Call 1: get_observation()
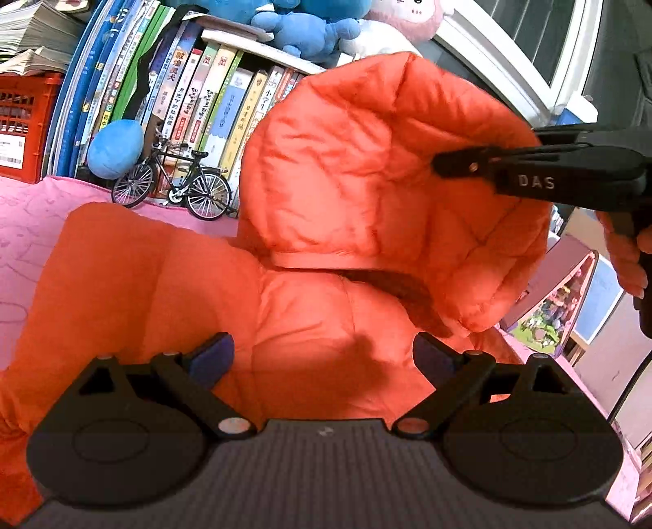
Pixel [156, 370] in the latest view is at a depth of 8 cm.
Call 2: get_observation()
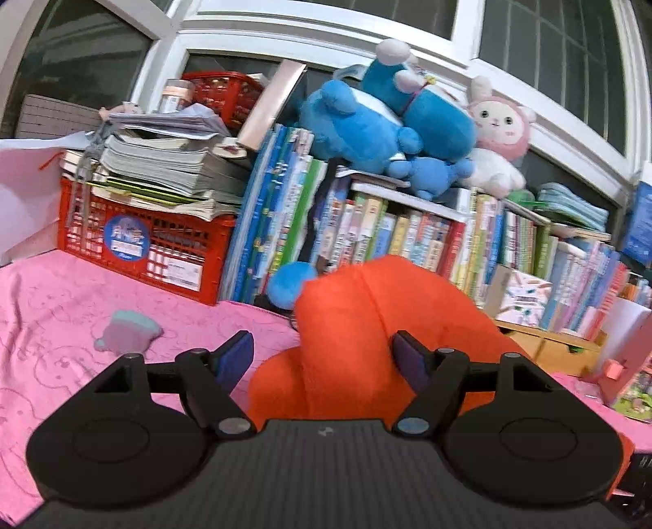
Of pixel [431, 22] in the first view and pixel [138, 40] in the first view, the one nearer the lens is pixel [138, 40] in the first view.
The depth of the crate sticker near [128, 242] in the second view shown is 42 cm.
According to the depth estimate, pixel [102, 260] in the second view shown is 43 cm from the camera.
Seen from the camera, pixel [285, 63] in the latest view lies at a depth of 38 cm.
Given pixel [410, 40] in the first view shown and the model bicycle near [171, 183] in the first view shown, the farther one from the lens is pixel [410, 40] in the first view shown.
